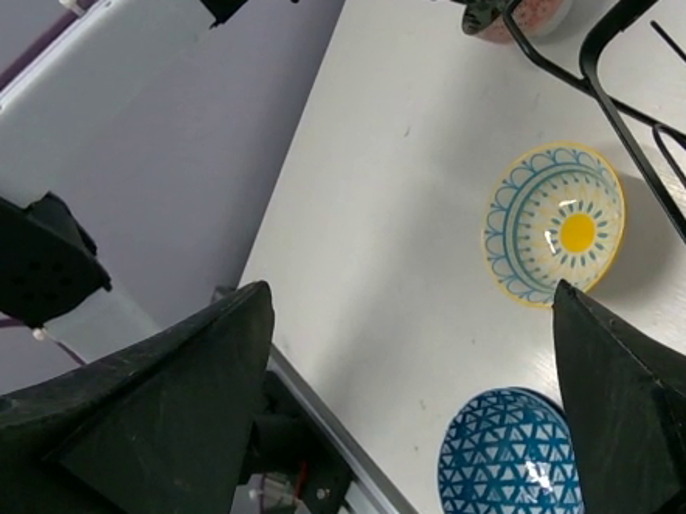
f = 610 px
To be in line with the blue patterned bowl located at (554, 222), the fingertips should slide 4.0 inches to the right.
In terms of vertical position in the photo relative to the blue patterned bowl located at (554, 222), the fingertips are further down.
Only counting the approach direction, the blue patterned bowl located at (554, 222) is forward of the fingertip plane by 9.2 inches.
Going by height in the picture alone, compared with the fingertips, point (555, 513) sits lower.
